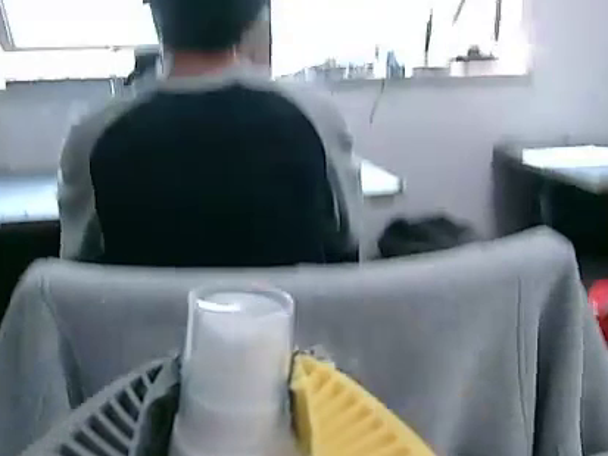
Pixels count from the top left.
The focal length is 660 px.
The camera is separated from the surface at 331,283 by 556mm.
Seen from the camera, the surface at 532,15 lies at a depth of 2699mm.
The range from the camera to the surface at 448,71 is 2725mm.
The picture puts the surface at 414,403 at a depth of 606mm.
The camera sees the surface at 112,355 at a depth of 540mm.
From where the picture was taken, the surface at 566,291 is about 627mm away.
